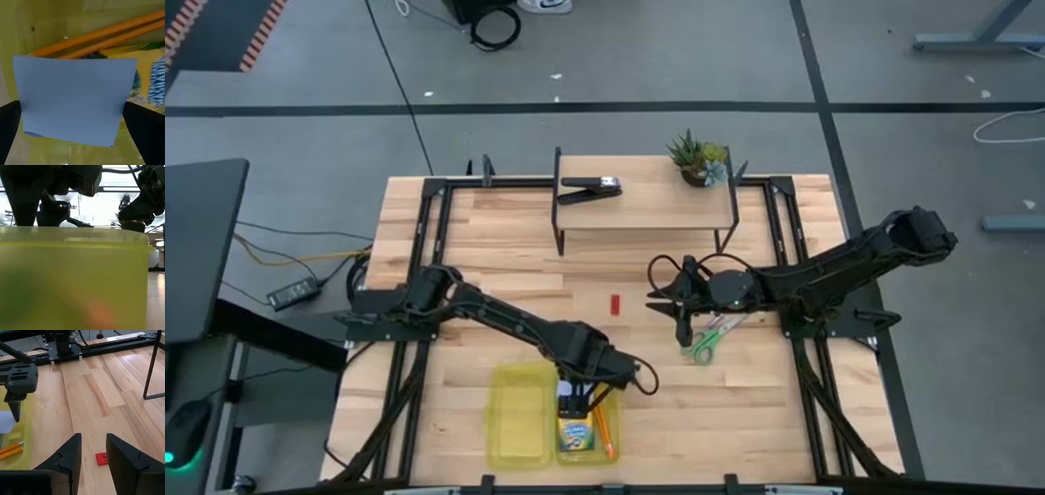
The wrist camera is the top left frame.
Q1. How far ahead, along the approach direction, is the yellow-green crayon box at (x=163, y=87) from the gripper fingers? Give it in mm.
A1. 42 mm

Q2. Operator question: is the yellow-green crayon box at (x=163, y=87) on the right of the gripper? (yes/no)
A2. yes

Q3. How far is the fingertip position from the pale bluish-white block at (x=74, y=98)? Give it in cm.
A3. 1.1 cm

